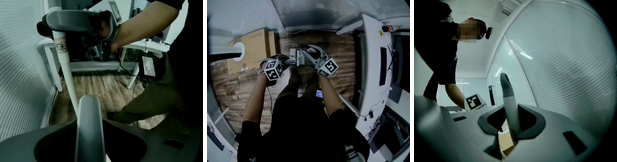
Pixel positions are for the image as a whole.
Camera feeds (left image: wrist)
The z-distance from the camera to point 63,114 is 79.3 centimeters.
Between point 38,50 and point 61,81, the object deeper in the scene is point 61,81.
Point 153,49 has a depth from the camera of 80.3 centimeters.
